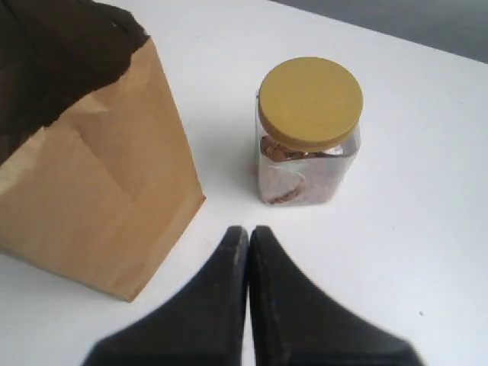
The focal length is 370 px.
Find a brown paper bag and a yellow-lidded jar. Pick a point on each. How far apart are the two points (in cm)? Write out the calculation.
Brown paper bag: pixel (101, 191), depth ≈ 25.6 cm
Yellow-lidded jar: pixel (309, 106), depth ≈ 33.2 cm
Gap across the image ≈ 17.0 cm
Depth gap = 33.2 - 25.6 = 7.6 cm
Straight-line distance = sqrt(gap across the image^2 + depth gap^2) = sqrt(17.0^2 + 7.6^2) = 18.6 cm
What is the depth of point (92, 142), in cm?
22.3
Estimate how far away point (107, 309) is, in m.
0.412
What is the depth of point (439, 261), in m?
0.426
